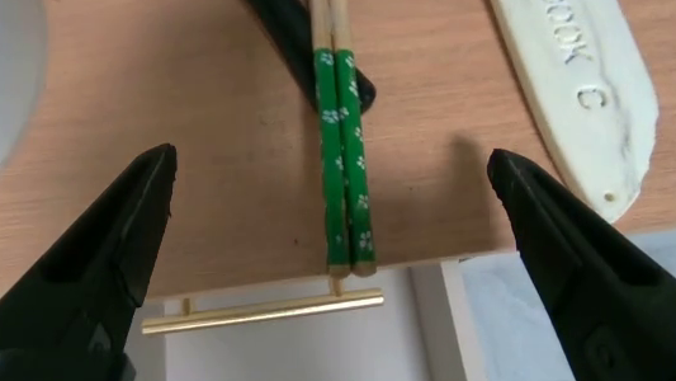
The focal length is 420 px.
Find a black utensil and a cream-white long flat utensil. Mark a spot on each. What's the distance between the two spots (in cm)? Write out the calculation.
Black utensil: at (269, 12), depth ≈ 16.6 cm
Cream-white long flat utensil: at (567, 61), depth ≈ 15.6 cm
Difference in the image plane ≈ 11.6 cm
Depth difference = 16.6 - 15.6 = 1.0 cm
Straight-line distance = √(difference in the image plane² + depth difference²) = √(11.6² + 1.0²) = 11.6 cm
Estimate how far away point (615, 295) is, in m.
0.076
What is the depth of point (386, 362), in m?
0.504
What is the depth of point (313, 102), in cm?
16.1
